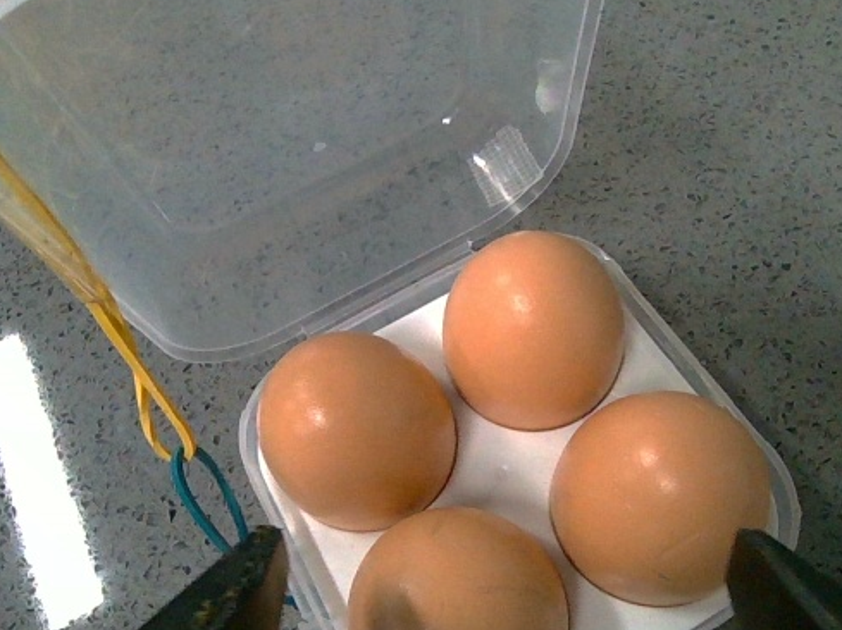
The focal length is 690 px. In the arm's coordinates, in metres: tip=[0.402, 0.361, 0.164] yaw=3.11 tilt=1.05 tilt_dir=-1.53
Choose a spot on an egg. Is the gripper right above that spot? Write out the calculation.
Egg: at (532, 317)
Going straight down, the gripper lands at: (498, 583)
Gap right in the picture ≈ 0.008 m
Gap up in the picture ≈ 0.054 m
Picture right, in the arm's axes = (cos(yaw), sin(yaw)) = (cos(3.11), sin(3.11)) = (-1.000, 0.032)
Picture up, in the arm's axes = (-sin(yaw), cos(yaw)) = (-0.032, -1.000)
Move = gap right * picture right + gap up * picture up = 0.008 * (-1.000, 0.032) + 0.054 * (-0.032, -1.000) = (-0.010, -0.054) m
Goal = tip + move = (0.402, 0.361) + (-0.010, -0.054) = (0.392, 0.307) m
Distance to move = sqrt((-0.010)^2 + (-0.054)^2) = 0.055 m
Lined up (within 0.02 m)? 0.055 >= 0.02, so no
